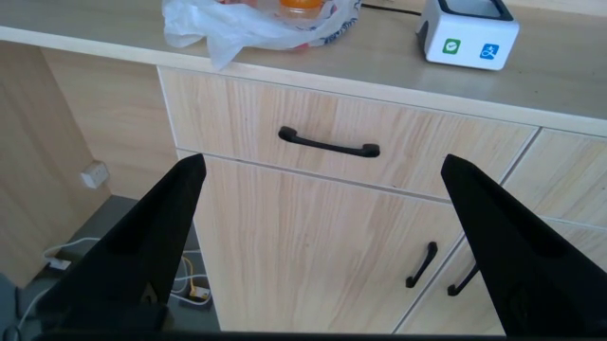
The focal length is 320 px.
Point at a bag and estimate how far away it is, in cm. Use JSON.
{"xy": [237, 26], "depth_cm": 34.6}
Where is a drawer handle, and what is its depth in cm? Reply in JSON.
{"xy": [287, 134], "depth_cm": 41.0}
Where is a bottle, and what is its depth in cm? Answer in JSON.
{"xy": [304, 13], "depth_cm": 49.6}
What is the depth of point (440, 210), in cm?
45.9
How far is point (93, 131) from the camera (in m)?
1.217
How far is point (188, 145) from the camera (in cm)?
47.5
